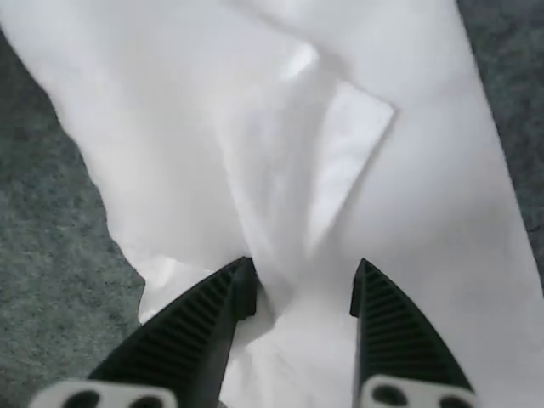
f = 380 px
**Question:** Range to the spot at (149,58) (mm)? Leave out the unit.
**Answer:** 115

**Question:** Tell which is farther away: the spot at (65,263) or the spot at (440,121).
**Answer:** spot at (65,263)

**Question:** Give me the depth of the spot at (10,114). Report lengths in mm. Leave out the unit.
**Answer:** 124

